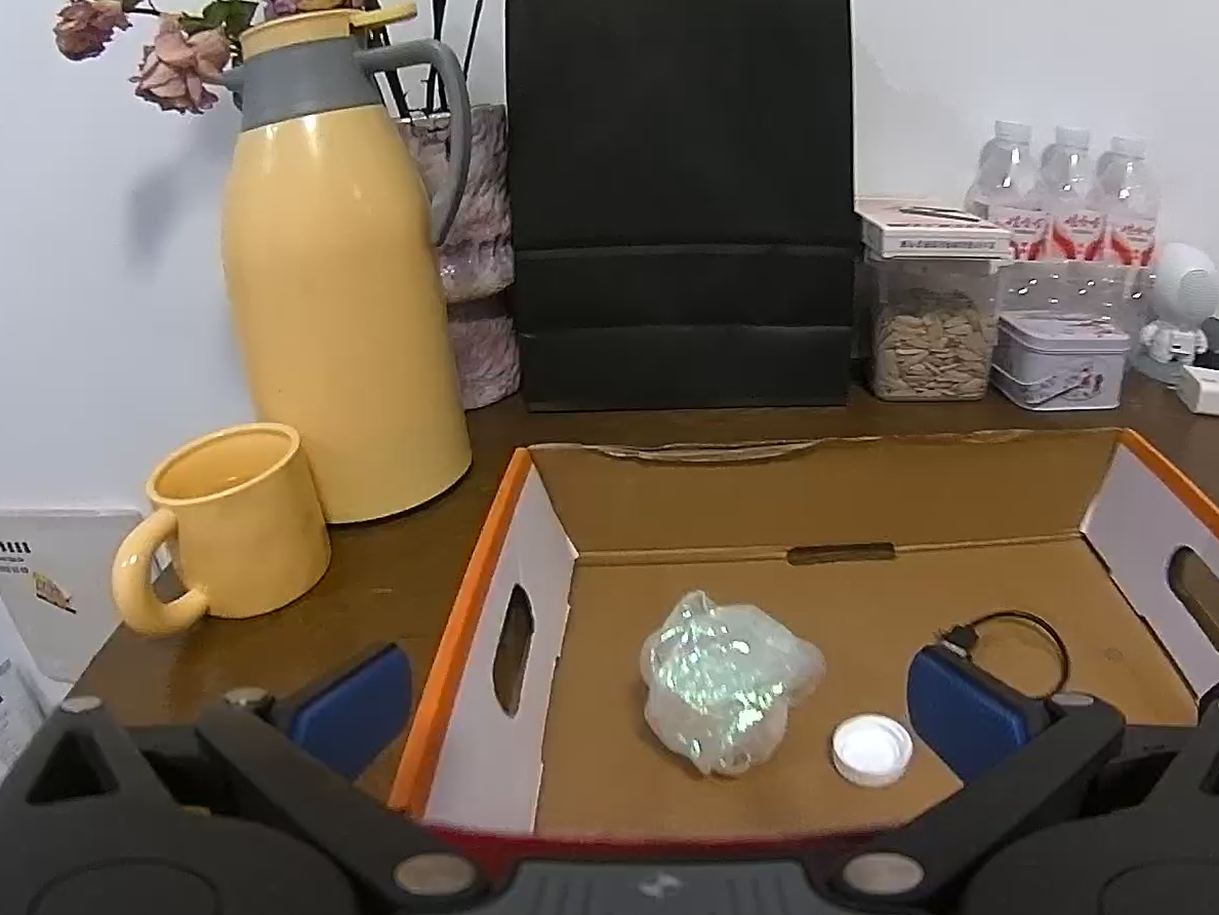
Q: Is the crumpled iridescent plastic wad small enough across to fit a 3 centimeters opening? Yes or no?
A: No.
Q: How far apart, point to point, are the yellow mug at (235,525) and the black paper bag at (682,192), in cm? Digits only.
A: 36.9
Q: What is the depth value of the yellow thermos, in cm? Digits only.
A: 39.6
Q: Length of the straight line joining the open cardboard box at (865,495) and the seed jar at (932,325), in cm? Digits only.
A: 23.0
